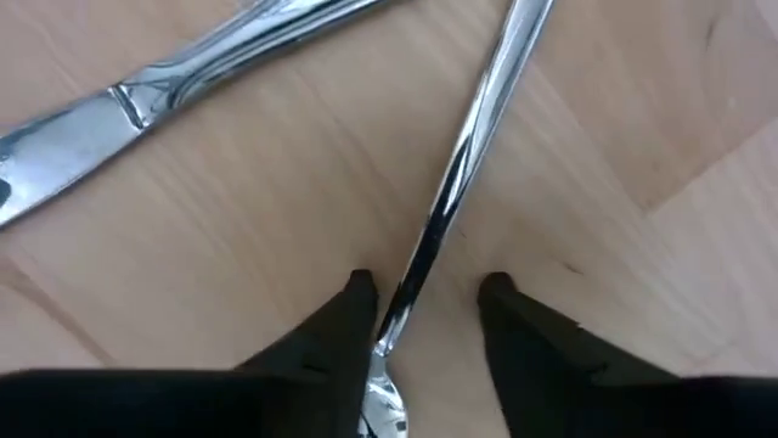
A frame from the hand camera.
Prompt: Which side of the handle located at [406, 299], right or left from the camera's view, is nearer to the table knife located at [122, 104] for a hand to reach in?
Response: left

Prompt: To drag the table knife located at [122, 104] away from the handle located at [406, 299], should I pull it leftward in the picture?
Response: yes

